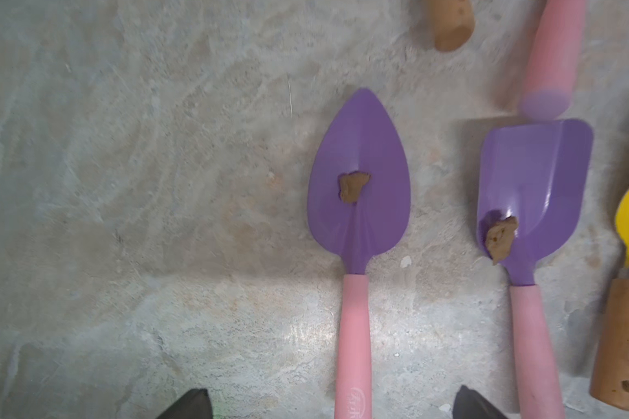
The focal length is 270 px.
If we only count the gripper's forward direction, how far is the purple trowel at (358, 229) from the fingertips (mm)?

111 mm.

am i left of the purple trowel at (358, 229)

Yes.

